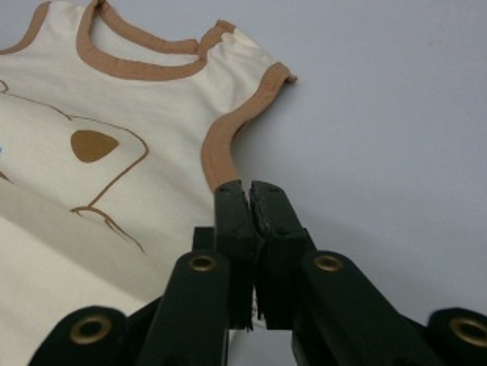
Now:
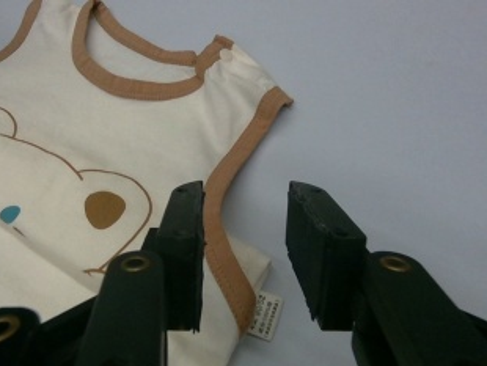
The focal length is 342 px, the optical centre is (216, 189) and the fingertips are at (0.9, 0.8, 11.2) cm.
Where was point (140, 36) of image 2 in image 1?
[143, 30]
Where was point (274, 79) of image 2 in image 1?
[277, 56]
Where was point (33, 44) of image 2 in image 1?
[41, 42]
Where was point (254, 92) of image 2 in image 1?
[258, 67]
